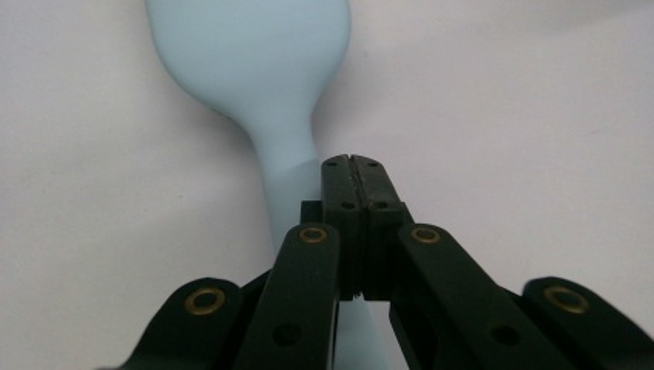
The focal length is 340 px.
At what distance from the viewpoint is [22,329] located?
123mm

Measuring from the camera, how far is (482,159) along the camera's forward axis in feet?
0.489

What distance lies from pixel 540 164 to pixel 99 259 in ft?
0.625

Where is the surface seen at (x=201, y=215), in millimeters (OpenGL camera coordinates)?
(-51, -12, -136)

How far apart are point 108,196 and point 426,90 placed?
145 mm

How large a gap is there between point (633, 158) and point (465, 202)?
0.085 meters

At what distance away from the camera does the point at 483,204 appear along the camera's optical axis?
0.474 ft

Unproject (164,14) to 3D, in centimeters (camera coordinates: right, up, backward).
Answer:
(-5.0, 5.2, -10.1)

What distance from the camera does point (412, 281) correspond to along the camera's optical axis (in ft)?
0.218

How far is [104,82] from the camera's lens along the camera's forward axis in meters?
0.146

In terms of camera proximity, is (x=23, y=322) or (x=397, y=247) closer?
(x=397, y=247)

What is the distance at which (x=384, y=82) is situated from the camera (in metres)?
0.154

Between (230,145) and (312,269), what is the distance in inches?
3.74

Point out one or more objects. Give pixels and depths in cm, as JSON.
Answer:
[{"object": "brush", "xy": [255, 62], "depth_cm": 10.1}]

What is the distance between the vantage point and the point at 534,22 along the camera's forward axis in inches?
6.57

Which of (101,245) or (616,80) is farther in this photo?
(616,80)

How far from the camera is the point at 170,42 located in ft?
0.341

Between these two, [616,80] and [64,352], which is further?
[616,80]
